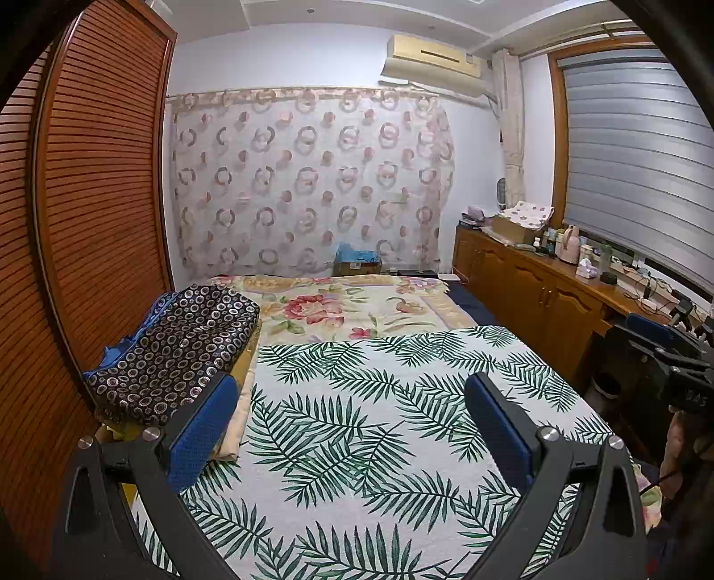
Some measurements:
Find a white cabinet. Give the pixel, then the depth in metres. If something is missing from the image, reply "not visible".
not visible
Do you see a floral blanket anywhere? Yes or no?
Yes
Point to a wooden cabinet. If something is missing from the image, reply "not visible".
column 536, row 295
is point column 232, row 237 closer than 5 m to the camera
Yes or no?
Yes
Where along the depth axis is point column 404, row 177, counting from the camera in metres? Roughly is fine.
2.1 m
